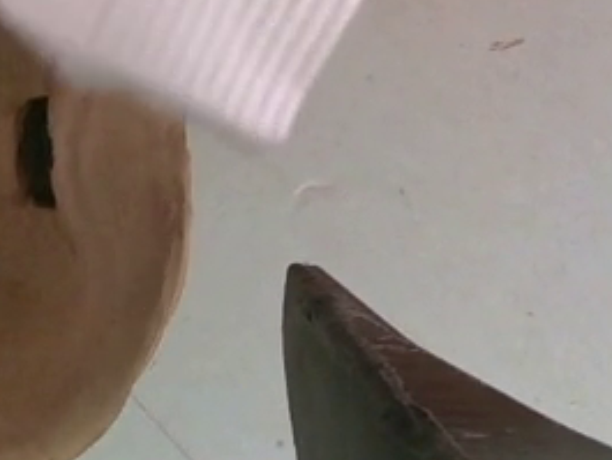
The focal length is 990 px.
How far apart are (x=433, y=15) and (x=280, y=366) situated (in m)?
0.088

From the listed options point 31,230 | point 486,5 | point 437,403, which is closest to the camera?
point 437,403

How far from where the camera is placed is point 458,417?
92mm

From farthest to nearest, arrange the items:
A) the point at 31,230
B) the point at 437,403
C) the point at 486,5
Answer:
the point at 486,5 > the point at 31,230 > the point at 437,403

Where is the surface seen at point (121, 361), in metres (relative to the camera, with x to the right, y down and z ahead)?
(-0.030, 0.021, 0.157)

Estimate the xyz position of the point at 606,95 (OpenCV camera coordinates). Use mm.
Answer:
(65, -30, 233)

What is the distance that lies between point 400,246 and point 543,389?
4.6cm

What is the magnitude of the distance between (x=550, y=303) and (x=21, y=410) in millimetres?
128

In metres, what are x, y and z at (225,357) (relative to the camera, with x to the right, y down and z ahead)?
(-0.020, 0.030, 0.238)

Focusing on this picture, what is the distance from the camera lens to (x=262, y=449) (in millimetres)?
242

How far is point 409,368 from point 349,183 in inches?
5.20

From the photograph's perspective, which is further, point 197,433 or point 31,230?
point 197,433

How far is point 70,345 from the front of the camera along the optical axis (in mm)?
165

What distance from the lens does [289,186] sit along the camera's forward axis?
0.234 m

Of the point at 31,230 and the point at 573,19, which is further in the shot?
the point at 573,19

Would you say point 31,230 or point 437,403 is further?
point 31,230

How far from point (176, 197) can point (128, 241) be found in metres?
0.011

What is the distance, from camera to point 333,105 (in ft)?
0.762

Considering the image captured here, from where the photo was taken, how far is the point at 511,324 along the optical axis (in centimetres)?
23.9

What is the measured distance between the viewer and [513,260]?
0.779ft

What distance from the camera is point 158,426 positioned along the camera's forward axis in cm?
24.0

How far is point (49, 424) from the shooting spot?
15.8cm

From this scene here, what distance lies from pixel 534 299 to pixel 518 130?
39 mm
